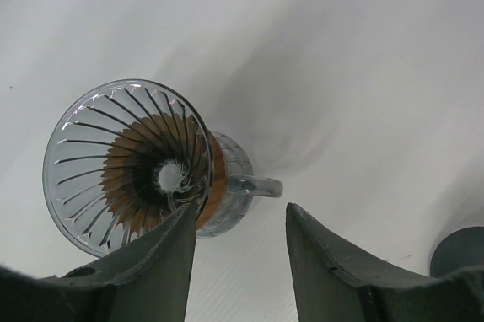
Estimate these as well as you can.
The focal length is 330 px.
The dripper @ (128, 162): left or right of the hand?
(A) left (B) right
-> (A)
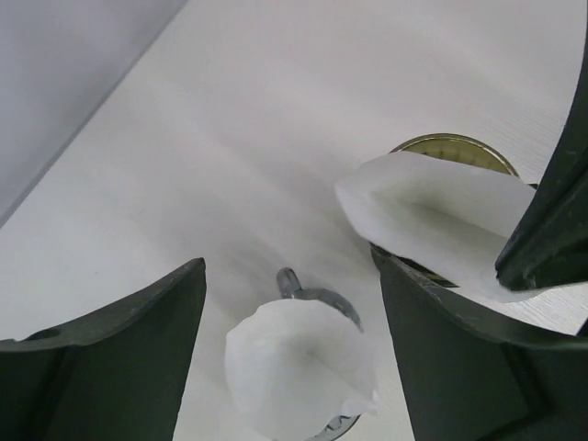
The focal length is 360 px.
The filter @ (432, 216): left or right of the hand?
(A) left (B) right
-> (B)
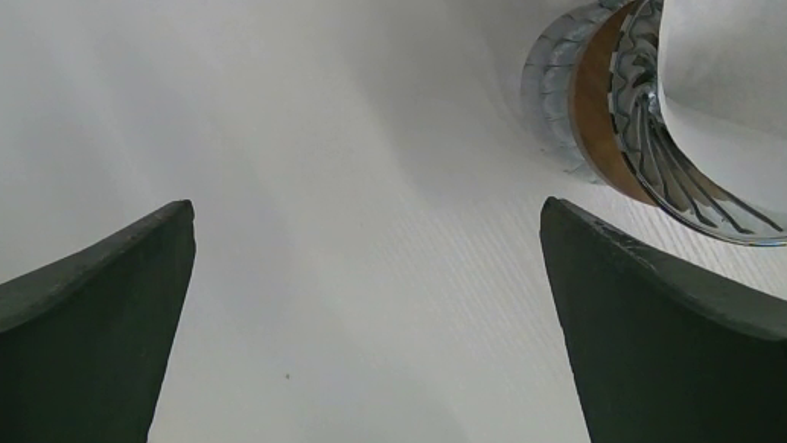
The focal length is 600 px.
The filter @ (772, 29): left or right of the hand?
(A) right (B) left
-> (A)
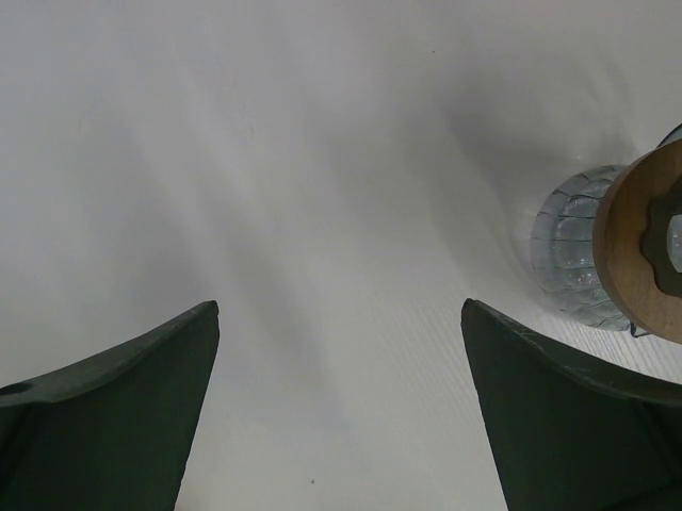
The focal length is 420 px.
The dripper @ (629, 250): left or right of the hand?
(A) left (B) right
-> (B)
